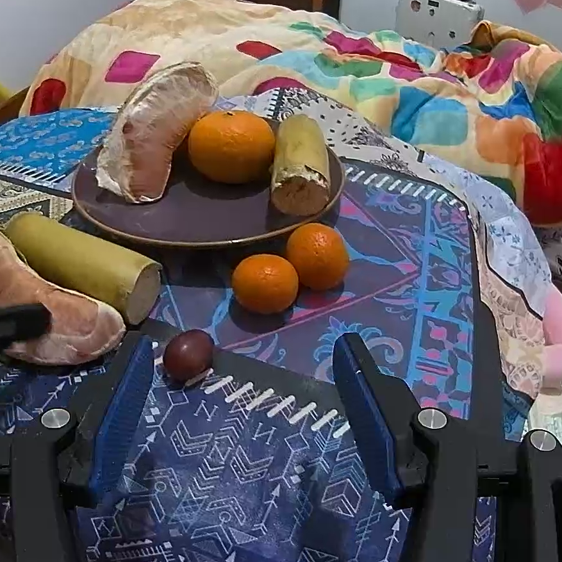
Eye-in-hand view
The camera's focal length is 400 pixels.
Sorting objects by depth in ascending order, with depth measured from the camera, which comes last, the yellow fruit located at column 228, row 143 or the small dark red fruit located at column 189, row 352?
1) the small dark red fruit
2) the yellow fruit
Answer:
2
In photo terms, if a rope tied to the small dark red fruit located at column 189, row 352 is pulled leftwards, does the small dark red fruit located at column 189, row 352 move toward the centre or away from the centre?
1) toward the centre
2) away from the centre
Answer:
2
